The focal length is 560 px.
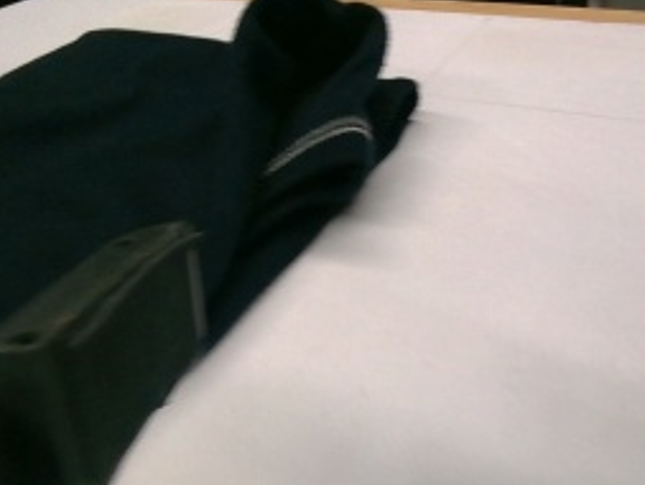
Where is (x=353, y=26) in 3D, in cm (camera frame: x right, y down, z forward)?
(1.6, -11.2, 28.5)

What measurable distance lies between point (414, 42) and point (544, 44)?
0.298ft

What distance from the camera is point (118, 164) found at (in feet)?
0.922

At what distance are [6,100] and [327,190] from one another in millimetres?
214

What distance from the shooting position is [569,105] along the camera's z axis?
284mm

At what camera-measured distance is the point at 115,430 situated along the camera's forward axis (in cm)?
7.2

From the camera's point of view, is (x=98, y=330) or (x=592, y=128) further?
(x=592, y=128)

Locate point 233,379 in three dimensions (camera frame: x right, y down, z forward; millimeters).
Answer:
(-26, 42, 176)

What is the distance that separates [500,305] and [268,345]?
0.078 m

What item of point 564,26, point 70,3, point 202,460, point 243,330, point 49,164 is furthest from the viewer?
point 70,3

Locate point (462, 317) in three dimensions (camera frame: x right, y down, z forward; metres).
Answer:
(0.047, 0.025, 0.180)

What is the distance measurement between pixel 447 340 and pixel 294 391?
0.163 ft

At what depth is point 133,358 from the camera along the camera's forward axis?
75 millimetres

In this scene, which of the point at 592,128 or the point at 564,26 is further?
the point at 564,26

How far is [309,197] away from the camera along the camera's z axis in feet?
0.753

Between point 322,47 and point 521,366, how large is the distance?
0.199m

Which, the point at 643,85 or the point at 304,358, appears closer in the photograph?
the point at 304,358

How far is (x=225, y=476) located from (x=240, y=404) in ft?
0.072

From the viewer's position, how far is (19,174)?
11.16 inches

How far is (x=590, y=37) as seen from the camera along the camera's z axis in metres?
0.358

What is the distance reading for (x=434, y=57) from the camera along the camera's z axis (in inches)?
14.24

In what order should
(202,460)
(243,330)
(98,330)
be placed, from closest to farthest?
(98,330)
(202,460)
(243,330)

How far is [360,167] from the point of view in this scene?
0.230 metres
